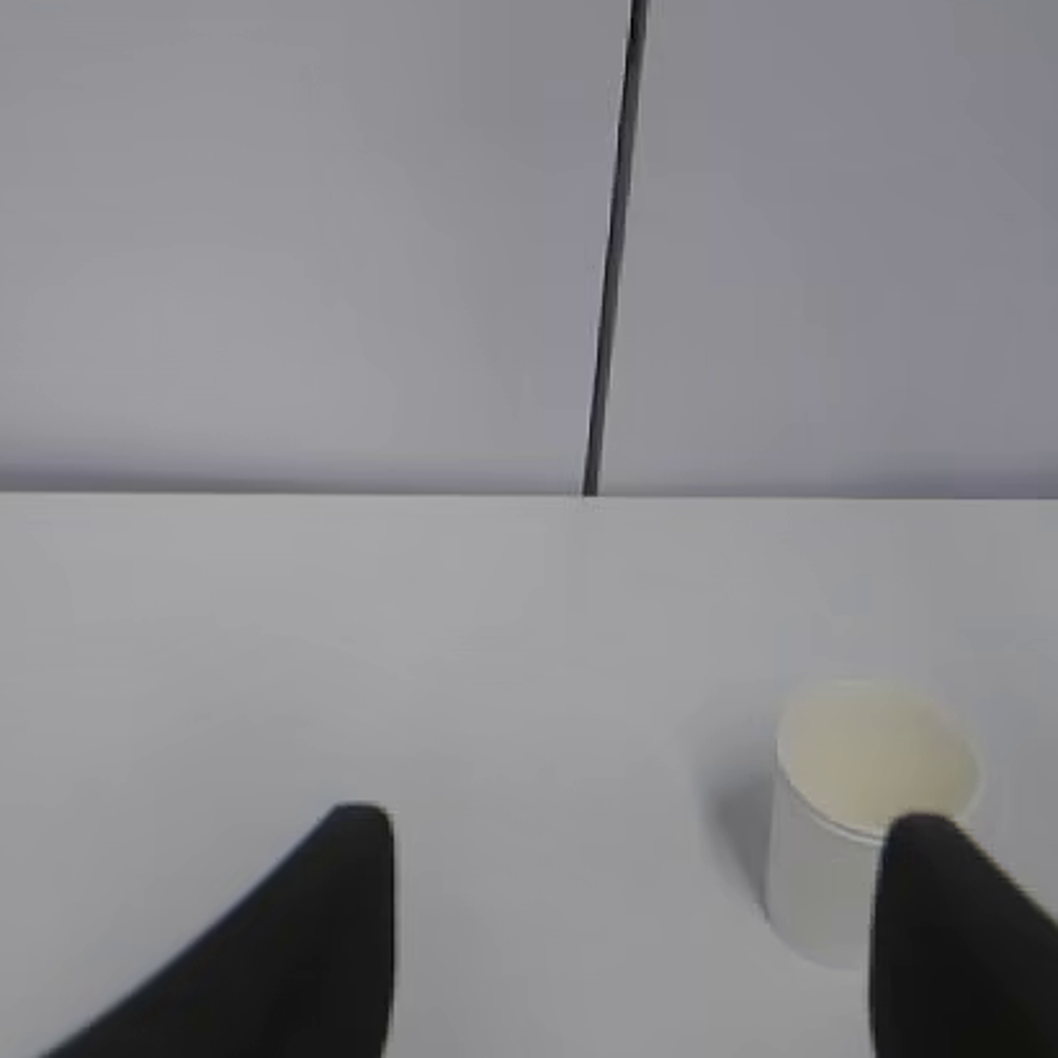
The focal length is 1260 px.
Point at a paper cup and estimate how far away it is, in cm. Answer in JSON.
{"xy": [868, 752], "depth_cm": 47.5}
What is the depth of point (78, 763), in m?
0.510
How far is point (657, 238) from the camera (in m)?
0.621
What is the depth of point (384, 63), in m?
0.560
